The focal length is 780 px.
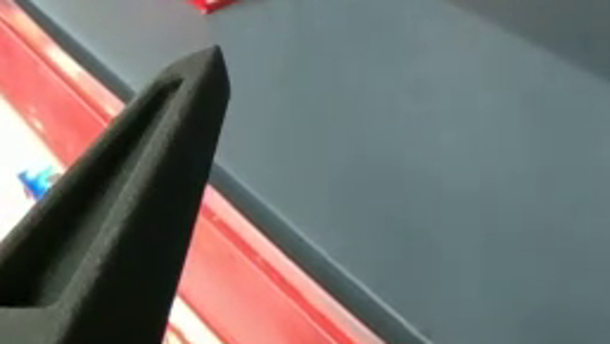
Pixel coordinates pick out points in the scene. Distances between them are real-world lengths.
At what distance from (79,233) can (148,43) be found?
19.7 cm

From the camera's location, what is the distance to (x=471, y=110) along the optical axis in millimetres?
232

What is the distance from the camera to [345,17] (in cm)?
27.6

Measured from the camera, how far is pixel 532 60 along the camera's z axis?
0.244m

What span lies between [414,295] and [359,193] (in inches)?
1.47

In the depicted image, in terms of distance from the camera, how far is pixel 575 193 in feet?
0.662

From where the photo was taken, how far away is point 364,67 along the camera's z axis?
0.254m

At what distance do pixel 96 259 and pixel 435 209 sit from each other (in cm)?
13.2

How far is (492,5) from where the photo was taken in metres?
0.270

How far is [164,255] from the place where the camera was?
0.103 meters

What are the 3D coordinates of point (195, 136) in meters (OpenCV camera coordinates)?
(-0.015, -0.005, 0.115)

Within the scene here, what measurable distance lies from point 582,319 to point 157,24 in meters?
0.184

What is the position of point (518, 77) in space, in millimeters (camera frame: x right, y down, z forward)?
(68, -30, 239)

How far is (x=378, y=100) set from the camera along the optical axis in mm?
242

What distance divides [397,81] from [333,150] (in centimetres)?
3.5

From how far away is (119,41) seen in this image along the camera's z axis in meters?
0.286

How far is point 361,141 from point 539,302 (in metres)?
0.074

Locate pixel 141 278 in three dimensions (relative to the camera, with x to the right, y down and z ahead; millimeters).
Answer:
(-18, 12, 97)
